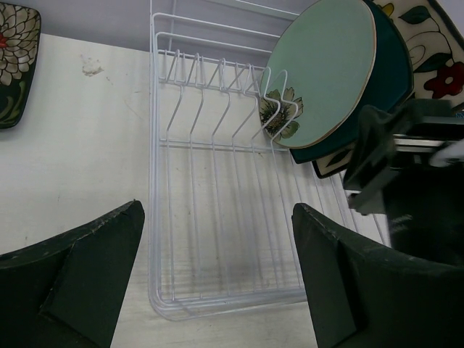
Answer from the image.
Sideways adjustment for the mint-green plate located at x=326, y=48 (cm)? 12.8 cm to the right
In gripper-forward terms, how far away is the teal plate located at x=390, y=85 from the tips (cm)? 18.8 cm
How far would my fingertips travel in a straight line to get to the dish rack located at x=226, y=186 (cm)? 23.0 cm
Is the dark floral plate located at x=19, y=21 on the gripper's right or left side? left
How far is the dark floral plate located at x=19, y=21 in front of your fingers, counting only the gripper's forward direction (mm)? 302 mm
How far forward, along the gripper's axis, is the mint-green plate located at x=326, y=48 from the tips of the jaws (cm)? 26.6 cm
